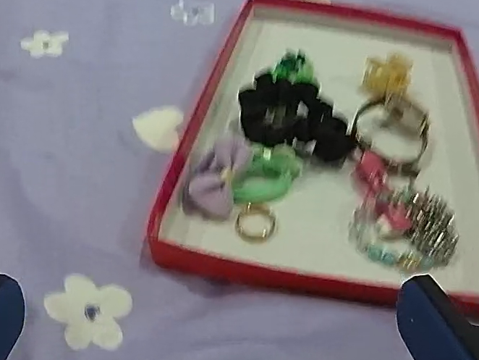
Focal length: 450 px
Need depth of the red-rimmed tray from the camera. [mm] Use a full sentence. Measured from the camera, the red-rimmed tray is 248 mm away.
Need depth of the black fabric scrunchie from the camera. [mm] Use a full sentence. Measured from the camera, the black fabric scrunchie is 313 mm away.
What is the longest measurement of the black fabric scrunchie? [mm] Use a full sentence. The length of the black fabric scrunchie is about 79 mm.
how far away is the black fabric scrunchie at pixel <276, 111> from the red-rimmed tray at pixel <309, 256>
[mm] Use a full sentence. The straight-line distance between the red-rimmed tray at pixel <309, 256> and the black fabric scrunchie at pixel <276, 111> is 110 mm.
